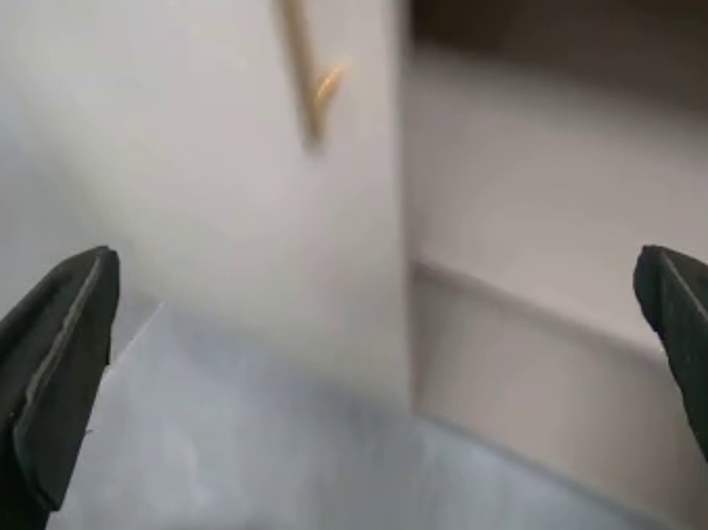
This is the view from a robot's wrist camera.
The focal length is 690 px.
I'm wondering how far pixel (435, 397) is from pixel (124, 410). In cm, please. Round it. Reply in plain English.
The direct distance between pixel (124, 410) and pixel (435, 397) works out to 44 centimetres.

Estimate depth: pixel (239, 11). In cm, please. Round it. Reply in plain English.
The camera sees pixel (239, 11) at a depth of 38 centimetres.

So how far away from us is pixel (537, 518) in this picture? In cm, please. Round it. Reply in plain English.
From the lens, pixel (537, 518) is about 81 centimetres away.

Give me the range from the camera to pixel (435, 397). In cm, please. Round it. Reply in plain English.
In camera coordinates, pixel (435, 397) has a depth of 76 centimetres.

